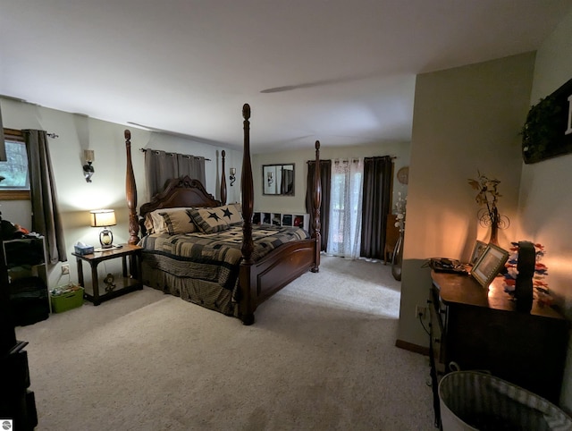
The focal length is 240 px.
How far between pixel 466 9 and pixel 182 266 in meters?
3.30

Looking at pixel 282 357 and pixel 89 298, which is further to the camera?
pixel 89 298

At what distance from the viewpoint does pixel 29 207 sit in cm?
276

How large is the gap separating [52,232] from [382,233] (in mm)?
5031

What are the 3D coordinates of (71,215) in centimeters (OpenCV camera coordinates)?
(-276, 1, 310)

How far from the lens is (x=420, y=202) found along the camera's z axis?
6.66 feet

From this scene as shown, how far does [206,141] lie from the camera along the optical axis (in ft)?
15.7

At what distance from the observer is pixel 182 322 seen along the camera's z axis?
2.55 meters

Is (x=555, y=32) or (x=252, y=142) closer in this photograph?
(x=555, y=32)

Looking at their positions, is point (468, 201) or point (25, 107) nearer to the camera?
point (468, 201)

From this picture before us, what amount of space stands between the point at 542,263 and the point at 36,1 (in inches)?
121

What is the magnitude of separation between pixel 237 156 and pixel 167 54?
13.6 feet

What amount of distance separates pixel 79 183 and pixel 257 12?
10.6ft

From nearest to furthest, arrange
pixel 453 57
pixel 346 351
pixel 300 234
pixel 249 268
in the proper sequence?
pixel 453 57 < pixel 346 351 < pixel 249 268 < pixel 300 234

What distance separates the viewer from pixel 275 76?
2.05 m

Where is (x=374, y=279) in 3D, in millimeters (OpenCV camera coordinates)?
(1392, 1010, 3822)

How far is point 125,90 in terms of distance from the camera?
7.75 ft

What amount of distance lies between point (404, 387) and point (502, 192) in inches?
62.0

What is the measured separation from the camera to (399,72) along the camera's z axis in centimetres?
195

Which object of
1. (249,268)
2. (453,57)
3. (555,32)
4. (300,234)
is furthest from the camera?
(300,234)

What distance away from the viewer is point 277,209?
233 inches

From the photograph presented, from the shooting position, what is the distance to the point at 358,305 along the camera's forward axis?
295cm

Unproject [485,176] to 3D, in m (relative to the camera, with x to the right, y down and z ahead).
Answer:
(1.48, -0.29, 1.80)
